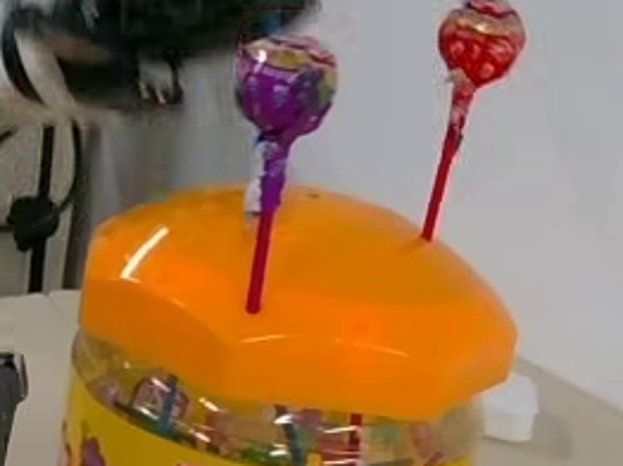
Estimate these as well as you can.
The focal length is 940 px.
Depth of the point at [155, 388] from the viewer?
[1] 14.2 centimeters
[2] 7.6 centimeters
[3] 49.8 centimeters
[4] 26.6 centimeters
4
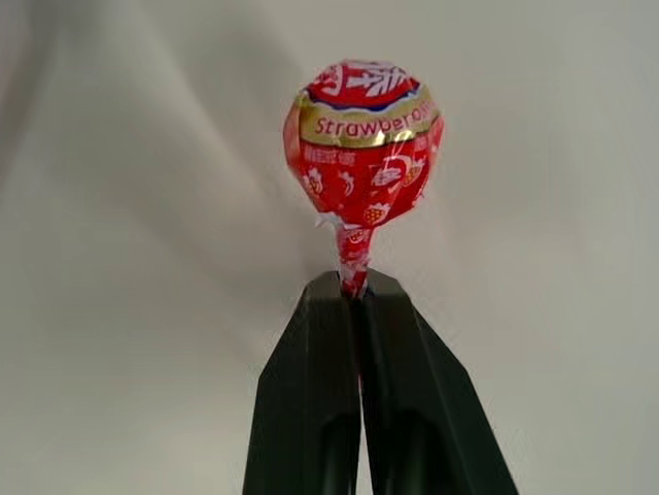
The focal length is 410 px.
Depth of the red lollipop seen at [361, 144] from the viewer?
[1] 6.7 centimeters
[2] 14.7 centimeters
1
